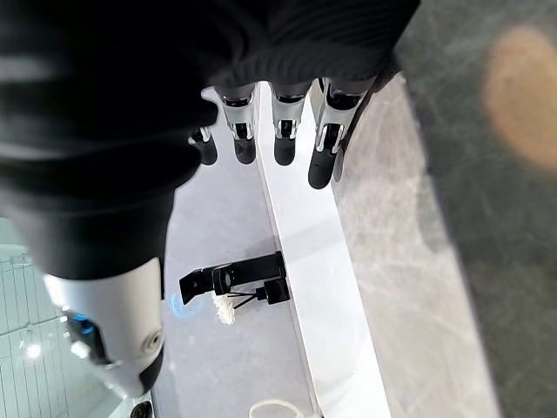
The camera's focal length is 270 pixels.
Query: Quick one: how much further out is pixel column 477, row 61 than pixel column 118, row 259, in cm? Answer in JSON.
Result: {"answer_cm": 3.2}
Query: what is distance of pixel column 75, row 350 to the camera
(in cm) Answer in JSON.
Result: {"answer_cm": 6.5}
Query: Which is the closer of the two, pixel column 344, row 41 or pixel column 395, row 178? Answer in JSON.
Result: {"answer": "pixel column 344, row 41"}
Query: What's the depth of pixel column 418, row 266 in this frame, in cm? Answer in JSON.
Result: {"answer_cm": 10.2}
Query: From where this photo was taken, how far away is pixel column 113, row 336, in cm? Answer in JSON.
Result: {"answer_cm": 6.4}
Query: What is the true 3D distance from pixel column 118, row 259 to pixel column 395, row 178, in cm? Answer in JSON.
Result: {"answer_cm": 9.5}
